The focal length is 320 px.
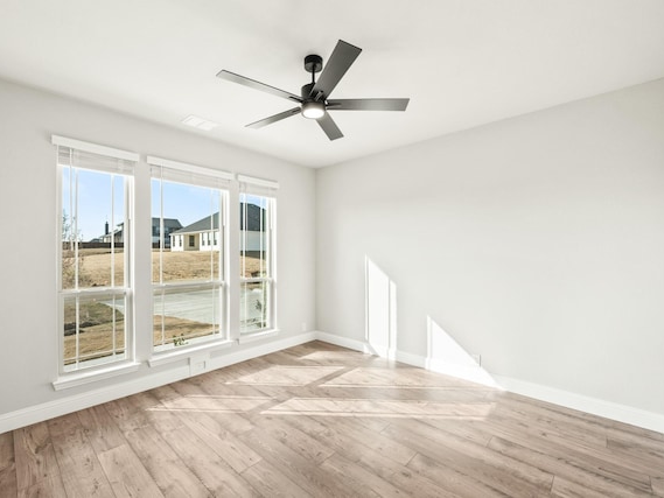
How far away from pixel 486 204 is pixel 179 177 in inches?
138

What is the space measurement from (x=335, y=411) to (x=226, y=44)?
3.12 m

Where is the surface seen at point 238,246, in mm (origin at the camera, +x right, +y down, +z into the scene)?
(-1254, -29, 4204)

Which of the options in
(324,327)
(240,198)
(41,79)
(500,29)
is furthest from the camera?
(324,327)

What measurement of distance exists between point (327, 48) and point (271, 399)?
10.2 feet

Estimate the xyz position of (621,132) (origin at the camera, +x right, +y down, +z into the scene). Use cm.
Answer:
(250, -101, 280)

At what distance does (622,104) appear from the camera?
2.79 meters

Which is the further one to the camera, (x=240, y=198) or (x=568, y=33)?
(x=240, y=198)

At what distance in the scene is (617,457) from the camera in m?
2.31

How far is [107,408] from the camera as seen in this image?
2914 mm

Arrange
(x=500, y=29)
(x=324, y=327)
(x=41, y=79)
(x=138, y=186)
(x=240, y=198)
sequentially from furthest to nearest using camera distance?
1. (x=324, y=327)
2. (x=240, y=198)
3. (x=138, y=186)
4. (x=41, y=79)
5. (x=500, y=29)

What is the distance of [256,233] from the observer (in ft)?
14.9

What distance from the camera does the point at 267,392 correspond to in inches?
130

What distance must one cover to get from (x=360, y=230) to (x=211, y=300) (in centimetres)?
230

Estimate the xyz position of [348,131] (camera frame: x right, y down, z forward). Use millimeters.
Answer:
(188, -1383, 3721)

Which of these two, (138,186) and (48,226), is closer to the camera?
(48,226)

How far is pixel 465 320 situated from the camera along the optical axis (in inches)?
145

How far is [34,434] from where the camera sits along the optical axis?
2.48 meters

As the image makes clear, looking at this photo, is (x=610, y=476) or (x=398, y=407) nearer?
(x=610, y=476)

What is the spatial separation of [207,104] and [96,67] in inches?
34.2

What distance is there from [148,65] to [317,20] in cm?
138

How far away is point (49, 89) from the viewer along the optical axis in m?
2.69

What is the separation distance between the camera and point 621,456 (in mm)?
2316
